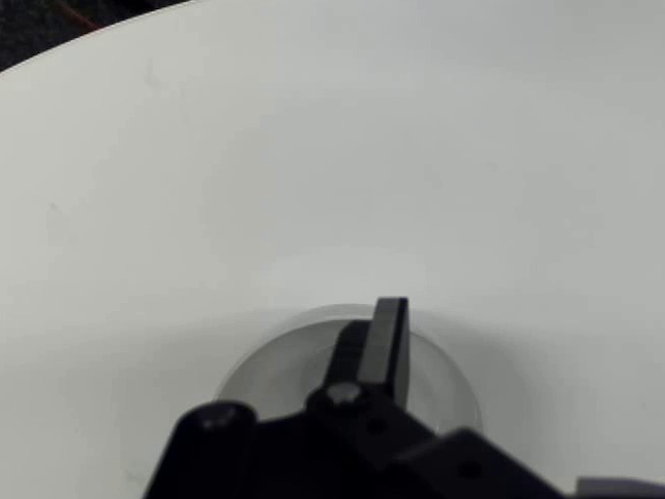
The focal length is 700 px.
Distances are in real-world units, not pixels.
line length point (464,354) to point (592,169): 14.4 centimetres
camera-to-point (76,187) distance: 43.3 centimetres
white bowl in frame: yes
